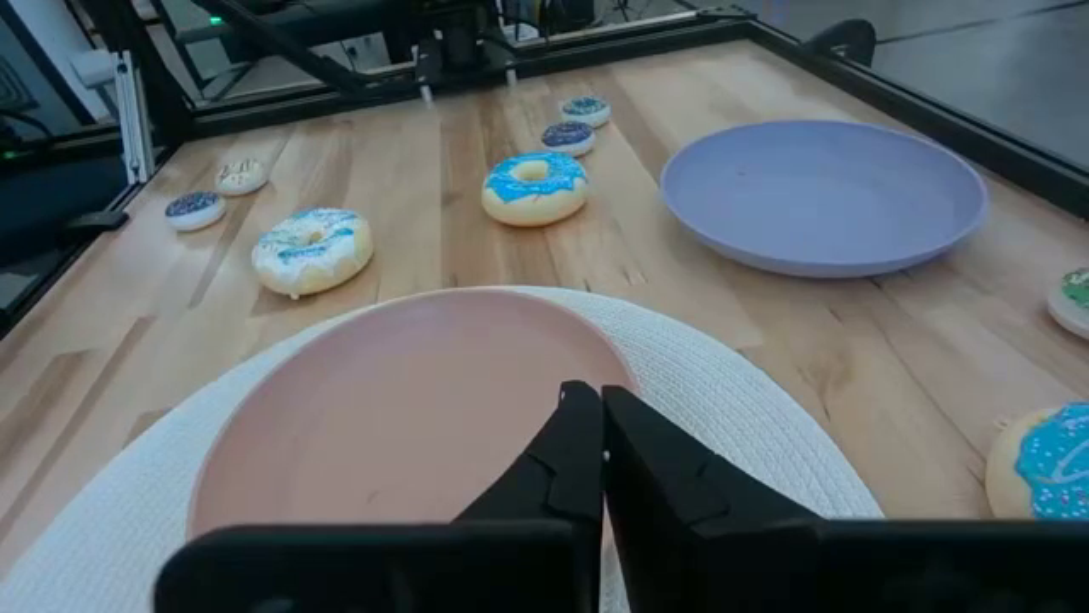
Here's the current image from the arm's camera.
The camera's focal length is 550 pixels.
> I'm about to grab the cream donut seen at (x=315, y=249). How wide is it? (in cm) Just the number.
8.1
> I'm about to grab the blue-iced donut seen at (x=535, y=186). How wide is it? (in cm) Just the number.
8.0
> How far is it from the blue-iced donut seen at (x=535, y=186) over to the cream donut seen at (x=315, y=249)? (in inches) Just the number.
6.4
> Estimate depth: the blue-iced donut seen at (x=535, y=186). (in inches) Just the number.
16.3
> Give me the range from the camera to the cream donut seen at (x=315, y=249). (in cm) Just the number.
38.3
